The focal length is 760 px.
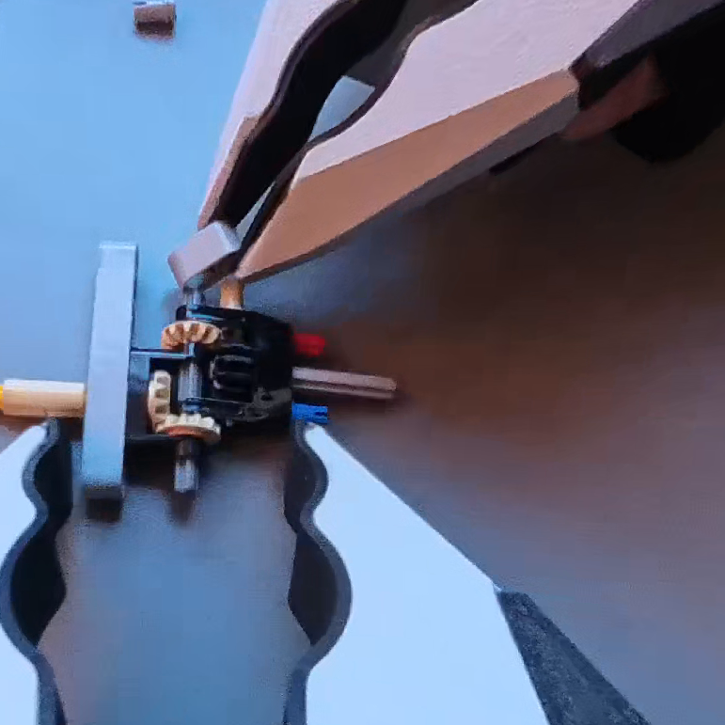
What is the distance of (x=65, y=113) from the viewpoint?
0.177 metres

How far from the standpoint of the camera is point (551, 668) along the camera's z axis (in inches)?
3.39

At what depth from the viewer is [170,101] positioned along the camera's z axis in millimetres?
188

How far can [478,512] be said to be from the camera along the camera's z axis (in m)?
0.166

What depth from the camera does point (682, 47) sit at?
0.153 metres

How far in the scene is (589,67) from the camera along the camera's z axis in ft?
0.444
